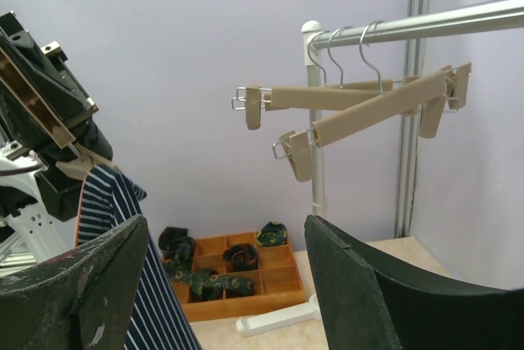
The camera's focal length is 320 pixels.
**Question:** The striped fabric at pixel (106, 200), relative to the gripper: left side or right side? Reply in plain English.
**Answer:** To reach the striped fabric at pixel (106, 200), the hand has to go left.

**Question:** What is the forward (approach-axis) distance from the jaw tips to the striped fabric at pixel (106, 200)? Reply in plain English.
**Answer:** Moving straight along its axis, the tool tip reaches the level of the striped fabric at pixel (106, 200) after 0.061 m.

